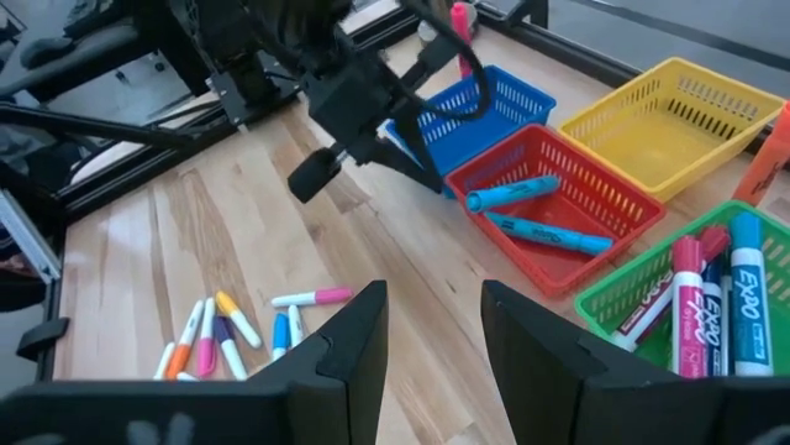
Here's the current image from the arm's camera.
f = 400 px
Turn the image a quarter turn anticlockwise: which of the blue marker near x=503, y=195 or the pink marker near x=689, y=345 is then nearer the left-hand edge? the blue marker
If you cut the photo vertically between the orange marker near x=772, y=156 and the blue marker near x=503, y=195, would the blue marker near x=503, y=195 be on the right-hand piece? no
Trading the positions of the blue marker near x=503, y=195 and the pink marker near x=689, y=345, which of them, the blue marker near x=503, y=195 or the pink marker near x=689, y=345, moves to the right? the blue marker
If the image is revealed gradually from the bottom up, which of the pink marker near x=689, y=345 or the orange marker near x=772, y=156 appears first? the pink marker
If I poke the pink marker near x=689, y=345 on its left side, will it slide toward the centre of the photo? no
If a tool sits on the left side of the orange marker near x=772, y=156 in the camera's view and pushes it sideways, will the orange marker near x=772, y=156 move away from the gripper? yes
